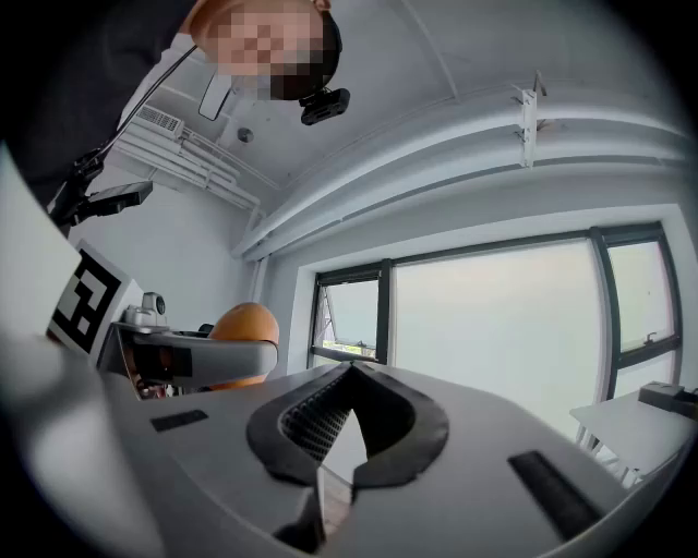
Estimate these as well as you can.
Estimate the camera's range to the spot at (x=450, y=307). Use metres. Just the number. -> 1.05
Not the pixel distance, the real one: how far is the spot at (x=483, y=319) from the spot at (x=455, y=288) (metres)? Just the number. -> 0.29
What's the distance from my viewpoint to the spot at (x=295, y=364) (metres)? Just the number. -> 1.51
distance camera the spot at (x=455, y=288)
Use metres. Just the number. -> 1.06
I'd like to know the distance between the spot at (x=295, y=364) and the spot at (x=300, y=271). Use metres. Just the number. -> 0.96
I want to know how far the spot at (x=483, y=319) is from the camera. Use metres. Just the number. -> 0.90
